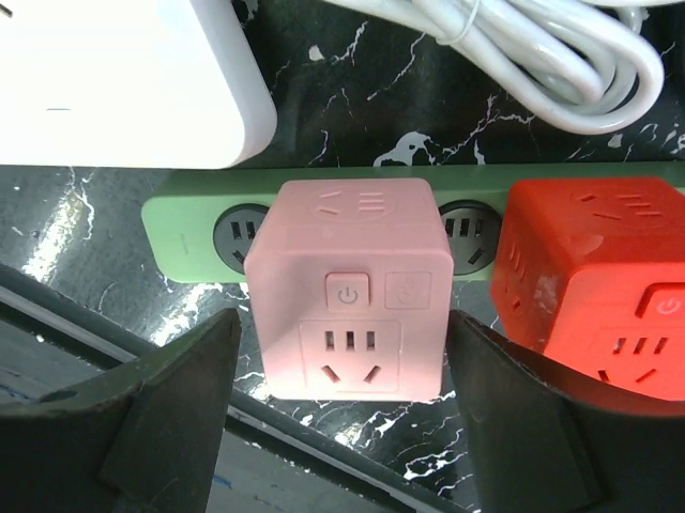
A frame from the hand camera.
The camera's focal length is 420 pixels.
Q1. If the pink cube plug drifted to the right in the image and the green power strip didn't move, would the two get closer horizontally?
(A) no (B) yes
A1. A

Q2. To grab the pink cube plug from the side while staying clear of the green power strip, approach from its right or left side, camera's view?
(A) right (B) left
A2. A

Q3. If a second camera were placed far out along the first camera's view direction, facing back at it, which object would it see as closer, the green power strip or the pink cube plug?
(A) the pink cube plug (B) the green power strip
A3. B

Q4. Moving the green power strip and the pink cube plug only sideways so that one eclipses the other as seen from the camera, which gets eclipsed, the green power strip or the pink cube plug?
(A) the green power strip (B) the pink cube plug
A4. A

